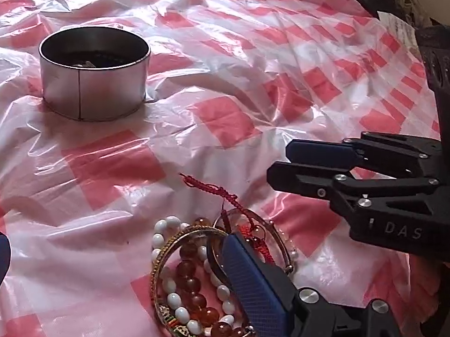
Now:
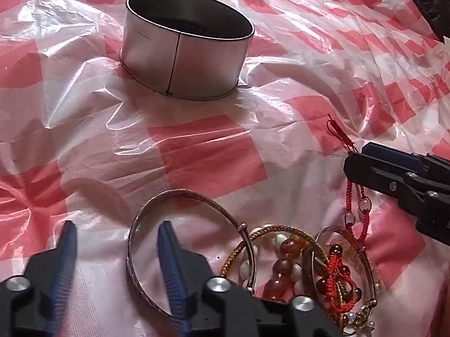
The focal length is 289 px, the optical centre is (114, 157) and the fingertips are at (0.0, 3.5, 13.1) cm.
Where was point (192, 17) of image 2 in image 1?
[102, 47]
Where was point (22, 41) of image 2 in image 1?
out of view
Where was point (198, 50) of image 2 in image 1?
[99, 80]
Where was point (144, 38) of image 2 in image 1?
[54, 77]
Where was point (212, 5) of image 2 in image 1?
[116, 35]
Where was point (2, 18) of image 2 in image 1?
out of view
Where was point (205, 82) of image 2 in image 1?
[110, 104]
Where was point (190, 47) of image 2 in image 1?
[91, 79]
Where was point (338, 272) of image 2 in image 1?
[250, 247]
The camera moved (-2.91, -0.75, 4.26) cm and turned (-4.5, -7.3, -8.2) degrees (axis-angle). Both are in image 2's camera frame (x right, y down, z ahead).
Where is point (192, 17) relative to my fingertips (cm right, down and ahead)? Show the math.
Match in image 1: (102, 47)
Lens distortion: too large to triangulate
Estimated depth ~ 22.8 cm
Right of the camera ~ 6.9 cm
Down from the camera ~ -12.5 cm
Offset = (right, down, depth) - fingertips = (6.9, -12.5, 22.8) - (0.0, 3.5, 13.1) = (6.9, -16.0, 9.7) cm
Between the fingers? no
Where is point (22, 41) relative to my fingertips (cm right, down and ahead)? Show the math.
Match in image 1: out of view, so can't triangulate
Estimated depth ~ 19.9 cm
Right of the camera ~ -7.0 cm
Down from the camera ~ -8.8 cm
Offset = (right, down, depth) - fingertips = (-7.0, -8.8, 19.9) - (0.0, 3.5, 13.1) = (-7.0, -12.3, 6.8) cm
Between the fingers? no
